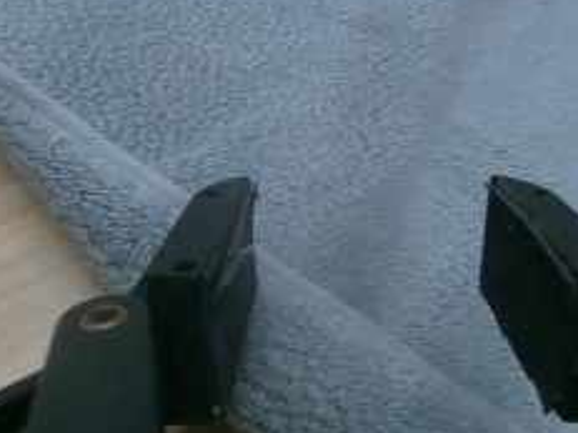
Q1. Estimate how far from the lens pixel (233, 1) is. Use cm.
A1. 16.1 cm.

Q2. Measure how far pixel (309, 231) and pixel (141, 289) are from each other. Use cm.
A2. 5.4 cm.

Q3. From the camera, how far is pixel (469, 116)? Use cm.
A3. 17.1 cm.

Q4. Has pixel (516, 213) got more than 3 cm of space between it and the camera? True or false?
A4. True.

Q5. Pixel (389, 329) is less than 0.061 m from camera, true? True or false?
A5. False.

